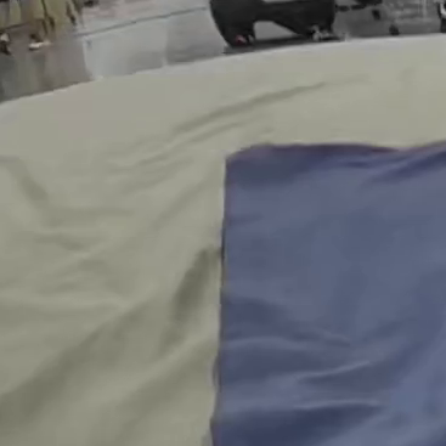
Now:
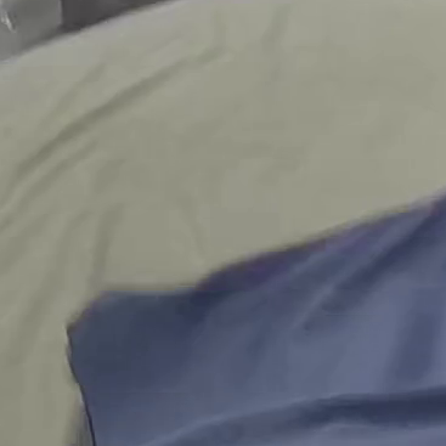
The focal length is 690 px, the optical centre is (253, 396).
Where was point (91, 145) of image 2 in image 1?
[244, 120]
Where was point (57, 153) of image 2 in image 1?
[214, 122]
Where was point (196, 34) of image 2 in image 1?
[347, 64]
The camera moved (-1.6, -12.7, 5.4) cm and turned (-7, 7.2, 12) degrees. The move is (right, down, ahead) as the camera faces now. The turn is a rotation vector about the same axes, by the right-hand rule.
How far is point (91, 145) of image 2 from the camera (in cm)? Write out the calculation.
Match in image 1: (244, 120)
Lens distortion: too large to triangulate
Depth by eye ≈ 57.7 cm
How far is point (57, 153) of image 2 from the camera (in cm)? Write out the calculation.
Match in image 1: (214, 122)
Lens distortion: too large to triangulate
Depth by eye ≈ 58.5 cm
